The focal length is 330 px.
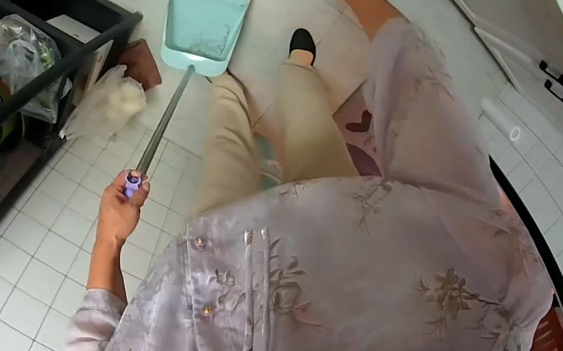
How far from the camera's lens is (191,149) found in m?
1.346

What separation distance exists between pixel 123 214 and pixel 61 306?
1.459 feet

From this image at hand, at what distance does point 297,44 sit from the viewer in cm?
107.1

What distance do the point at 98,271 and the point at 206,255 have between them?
21.8 centimetres

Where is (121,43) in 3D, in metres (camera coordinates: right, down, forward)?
(-0.534, -0.450, 0.960)

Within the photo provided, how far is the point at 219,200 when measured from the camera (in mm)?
710

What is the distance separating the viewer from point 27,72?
0.526 metres

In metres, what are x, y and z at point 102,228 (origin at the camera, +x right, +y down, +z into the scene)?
(-0.250, 0.082, 0.418)

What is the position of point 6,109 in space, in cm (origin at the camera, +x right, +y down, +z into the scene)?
(-46.1, -10.3, 40.7)

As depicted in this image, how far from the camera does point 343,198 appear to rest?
289mm

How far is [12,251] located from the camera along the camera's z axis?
614 millimetres

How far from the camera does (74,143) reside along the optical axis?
95.5 centimetres

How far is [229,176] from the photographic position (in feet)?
2.446

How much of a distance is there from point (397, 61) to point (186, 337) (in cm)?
33.6

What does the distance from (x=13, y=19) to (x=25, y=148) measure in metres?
0.423

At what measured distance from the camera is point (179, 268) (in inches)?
10.86
